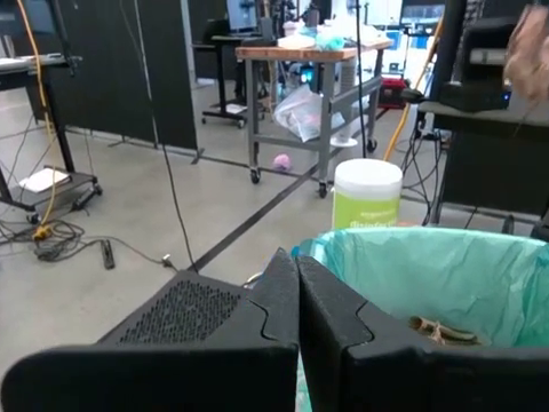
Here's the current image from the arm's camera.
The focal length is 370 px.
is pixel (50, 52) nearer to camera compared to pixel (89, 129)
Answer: yes
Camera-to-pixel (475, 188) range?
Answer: 2.44 metres
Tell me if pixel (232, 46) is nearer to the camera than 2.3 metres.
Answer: no
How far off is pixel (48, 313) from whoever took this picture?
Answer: 1.70 metres
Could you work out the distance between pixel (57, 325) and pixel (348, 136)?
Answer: 2.62 metres
